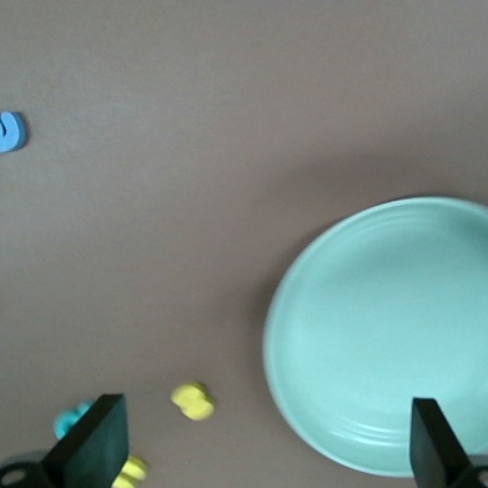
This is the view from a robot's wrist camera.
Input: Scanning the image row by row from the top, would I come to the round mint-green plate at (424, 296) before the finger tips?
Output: Yes.
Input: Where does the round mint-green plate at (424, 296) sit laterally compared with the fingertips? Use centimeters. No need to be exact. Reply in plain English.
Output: I'd say 10cm right.
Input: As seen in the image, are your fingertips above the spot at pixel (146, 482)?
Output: Yes.
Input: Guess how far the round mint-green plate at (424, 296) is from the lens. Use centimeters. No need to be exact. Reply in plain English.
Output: I'd say 33cm.
